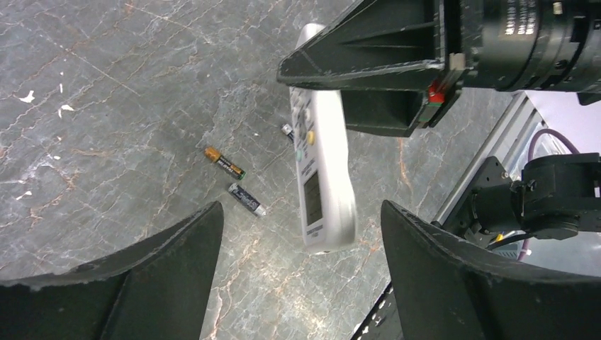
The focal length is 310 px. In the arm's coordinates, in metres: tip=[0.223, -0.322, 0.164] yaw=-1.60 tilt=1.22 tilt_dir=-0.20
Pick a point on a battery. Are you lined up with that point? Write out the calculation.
Battery: pixel (239, 193)
Spot straight below the gripper: (231, 235)
Error right in the image ≈ 0.003 m
Error up in the image ≈ 0.038 m
Image right, in the arm's axes = (cos(yaw), sin(yaw)) = (cos(-1.60), sin(-1.60)) = (-0.029, -1.000)
Image up, in the arm's axes = (-sin(yaw), cos(yaw)) = (1.000, -0.029)
Move = error right · image right + error up · image up = 0.003 · (-0.029, -1.000) + 0.038 · (1.000, -0.029) = (0.038, -0.004) m
New position = tip + move = (0.223, -0.322) + (0.038, -0.004) = (0.261, -0.326) m
Length of the move = √(0.038² + (-0.004)²) = 0.038 m
Lined up (within 0.02 m)? 0.038 ≥ 0.02, so no
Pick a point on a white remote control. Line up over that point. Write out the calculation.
White remote control: pixel (328, 210)
Spot straight below the gripper: (231, 235)
Error right in the image ≈ 0.007 m
Error up in the image ≈ -0.003 m
Image right, in the arm's axes = (cos(yaw), sin(yaw)) = (cos(-1.60), sin(-1.60)) = (-0.029, -1.000)
Image up, in the arm's axes = (-sin(yaw), cos(yaw)) = (1.000, -0.029)
Move = error right · image right + error up · image up = 0.007 · (-0.029, -1.000) + (-0.003) · (1.000, -0.029) = (-0.003, -0.007) m
New position = tip + move = (0.223, -0.322) + (-0.003, -0.007) = (0.220, -0.329) m
Length of the move = √((-0.003)² + (-0.007)²) = 0.008 m
Lined up before the move (within 0.02 m)? 0.008 < 0.02, so yes
